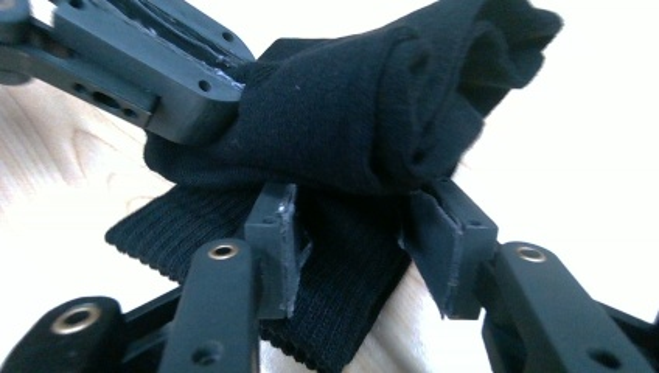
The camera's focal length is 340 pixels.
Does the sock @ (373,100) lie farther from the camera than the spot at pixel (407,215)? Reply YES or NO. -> NO
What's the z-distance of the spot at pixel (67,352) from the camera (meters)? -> 0.046 meters
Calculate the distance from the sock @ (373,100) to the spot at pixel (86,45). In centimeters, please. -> 5.9 centimeters
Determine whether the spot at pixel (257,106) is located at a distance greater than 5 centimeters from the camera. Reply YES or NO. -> YES
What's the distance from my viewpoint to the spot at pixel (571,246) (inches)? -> 4.3 inches
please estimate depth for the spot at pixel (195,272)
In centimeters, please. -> 5.9 centimeters
